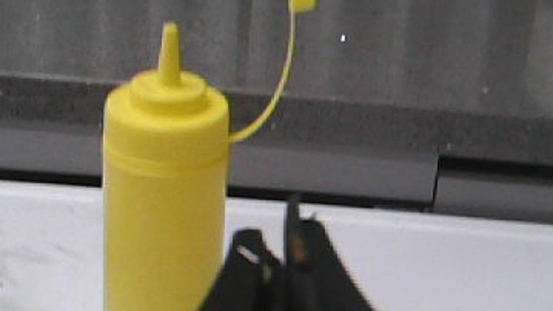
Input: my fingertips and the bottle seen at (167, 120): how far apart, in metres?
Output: approx. 0.245 m
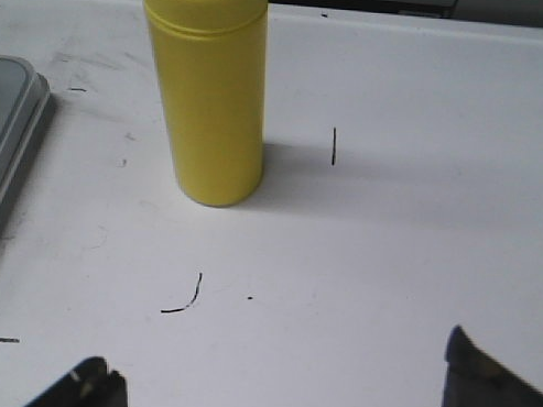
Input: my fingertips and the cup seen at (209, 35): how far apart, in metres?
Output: approx. 0.199 m
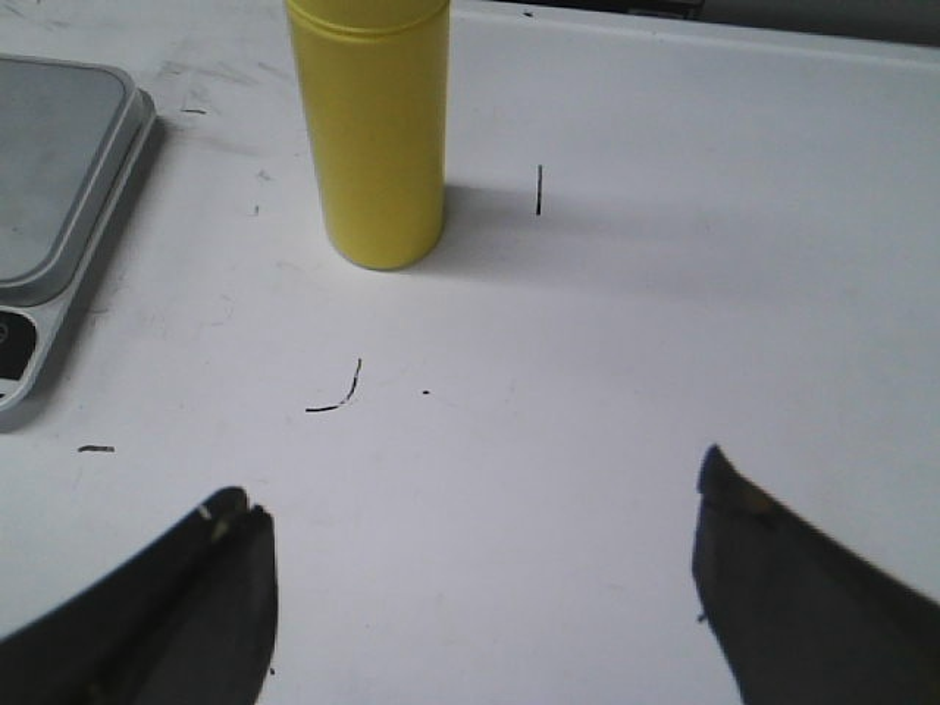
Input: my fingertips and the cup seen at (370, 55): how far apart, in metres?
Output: approx. 0.204 m
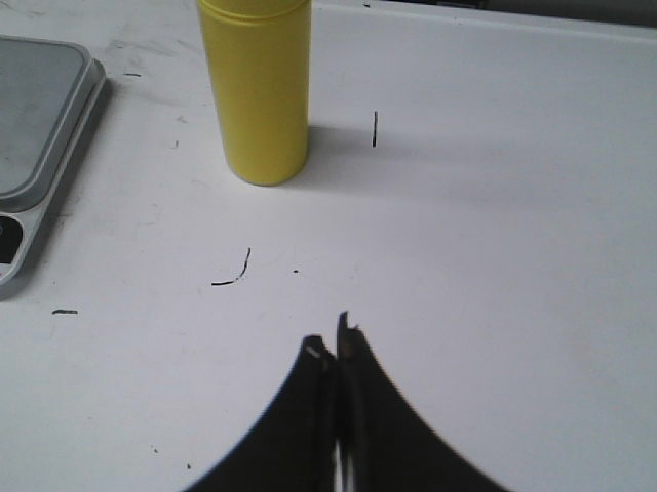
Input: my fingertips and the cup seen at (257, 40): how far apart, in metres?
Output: approx. 0.205 m
